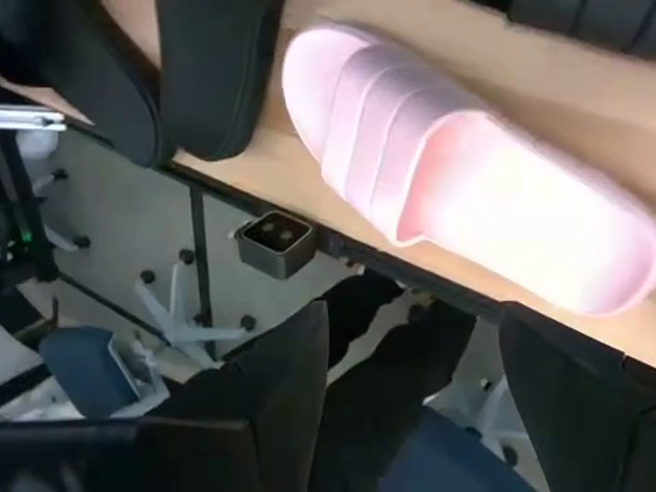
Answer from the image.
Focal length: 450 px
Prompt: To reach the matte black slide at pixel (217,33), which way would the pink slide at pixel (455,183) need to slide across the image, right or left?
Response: Left

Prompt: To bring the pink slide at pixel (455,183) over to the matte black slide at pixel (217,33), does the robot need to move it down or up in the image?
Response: Up

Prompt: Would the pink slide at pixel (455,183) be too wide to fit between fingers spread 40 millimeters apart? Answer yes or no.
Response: Yes

